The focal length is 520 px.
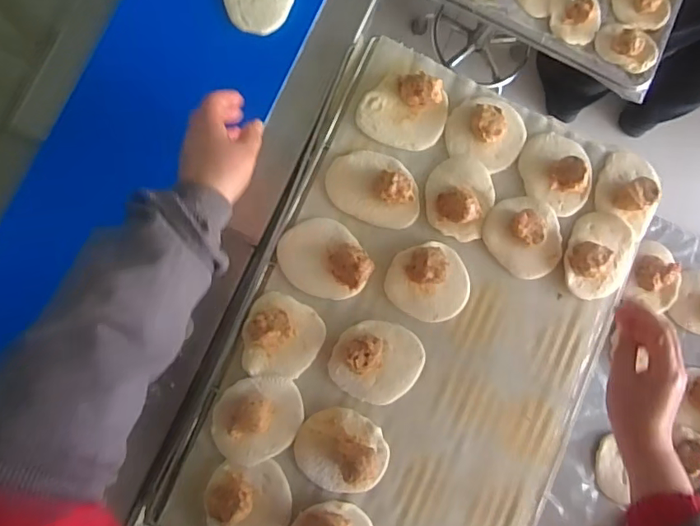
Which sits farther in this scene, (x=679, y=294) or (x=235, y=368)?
(x=679, y=294)

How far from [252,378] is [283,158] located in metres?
0.264

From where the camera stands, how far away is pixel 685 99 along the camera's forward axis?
1.362 m

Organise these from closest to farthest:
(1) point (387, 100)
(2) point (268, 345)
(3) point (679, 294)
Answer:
1. (2) point (268, 345)
2. (1) point (387, 100)
3. (3) point (679, 294)

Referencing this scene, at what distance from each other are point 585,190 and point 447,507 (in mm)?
400

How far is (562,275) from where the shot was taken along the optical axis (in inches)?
24.09

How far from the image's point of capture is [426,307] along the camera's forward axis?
1.935 feet

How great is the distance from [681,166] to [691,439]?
1.350 m

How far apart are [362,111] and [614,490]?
0.547m

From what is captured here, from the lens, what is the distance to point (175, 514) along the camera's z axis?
53.6 cm

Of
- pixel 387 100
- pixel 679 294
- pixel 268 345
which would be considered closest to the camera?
pixel 268 345

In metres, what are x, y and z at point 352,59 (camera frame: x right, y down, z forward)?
(0.003, -0.238, 0.608)

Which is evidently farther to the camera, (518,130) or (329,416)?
(518,130)

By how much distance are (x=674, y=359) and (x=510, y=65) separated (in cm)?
112.9

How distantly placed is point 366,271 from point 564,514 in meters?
0.398

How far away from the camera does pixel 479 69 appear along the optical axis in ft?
4.697

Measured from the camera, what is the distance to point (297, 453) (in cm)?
55.6

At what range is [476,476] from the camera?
1.905 ft

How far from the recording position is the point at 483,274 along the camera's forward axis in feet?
1.974

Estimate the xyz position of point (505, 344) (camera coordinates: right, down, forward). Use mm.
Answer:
(181, 94, 604)

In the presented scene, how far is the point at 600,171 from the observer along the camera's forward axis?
2.072 feet

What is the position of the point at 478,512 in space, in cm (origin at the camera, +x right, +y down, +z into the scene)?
(14.3, 27.7, 57.6)

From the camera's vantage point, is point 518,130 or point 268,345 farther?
point 518,130
